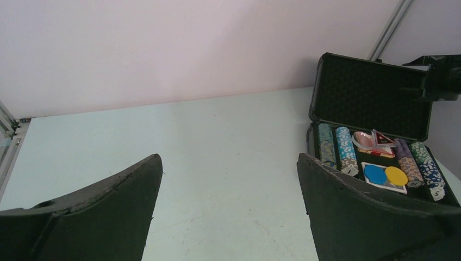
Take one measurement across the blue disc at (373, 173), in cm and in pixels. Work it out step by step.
True size ≈ 5.1 cm
Edges: (364, 171), (386, 178)
Size in the image = √((386 − 364)² + (178 − 171)²) = 23 px
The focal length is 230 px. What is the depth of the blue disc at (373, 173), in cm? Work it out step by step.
Depth = focal length × true size / size in the image = 230 × 5.1 / 23 = 51.0 cm
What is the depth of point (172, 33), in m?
0.597
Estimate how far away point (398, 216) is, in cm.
5.9
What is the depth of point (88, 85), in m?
0.629
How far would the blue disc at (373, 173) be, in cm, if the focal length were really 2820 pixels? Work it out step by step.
Depth = focal length × true size / size in the image = 2820 × 5.1 / 23 = 625.3 cm
